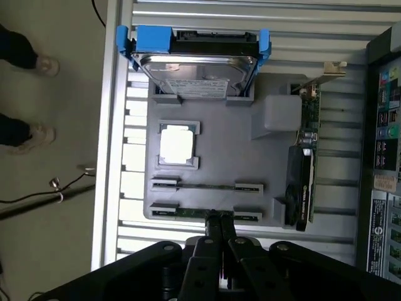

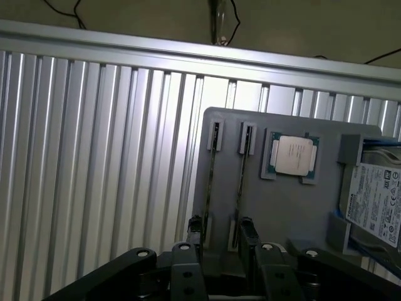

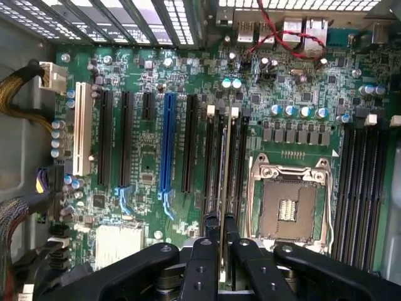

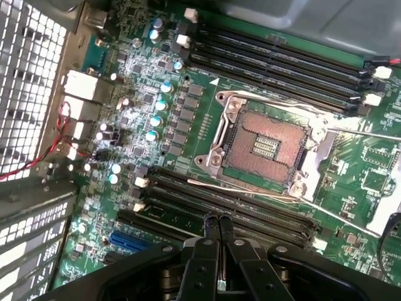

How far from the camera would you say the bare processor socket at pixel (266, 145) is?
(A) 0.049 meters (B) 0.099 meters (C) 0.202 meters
(C) 0.202 meters
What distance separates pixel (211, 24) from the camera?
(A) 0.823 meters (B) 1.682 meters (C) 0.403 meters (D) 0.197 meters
(D) 0.197 meters
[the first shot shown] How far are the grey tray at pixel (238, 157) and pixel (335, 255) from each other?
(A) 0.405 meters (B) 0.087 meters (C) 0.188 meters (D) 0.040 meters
(C) 0.188 meters
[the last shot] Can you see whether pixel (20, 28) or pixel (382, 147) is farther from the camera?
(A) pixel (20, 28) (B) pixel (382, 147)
(B) pixel (382, 147)
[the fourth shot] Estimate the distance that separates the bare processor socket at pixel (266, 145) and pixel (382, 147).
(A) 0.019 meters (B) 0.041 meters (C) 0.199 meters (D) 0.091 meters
(D) 0.091 meters
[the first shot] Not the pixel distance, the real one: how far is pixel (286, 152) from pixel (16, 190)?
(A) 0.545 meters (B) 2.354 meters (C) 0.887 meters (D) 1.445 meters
(D) 1.445 meters
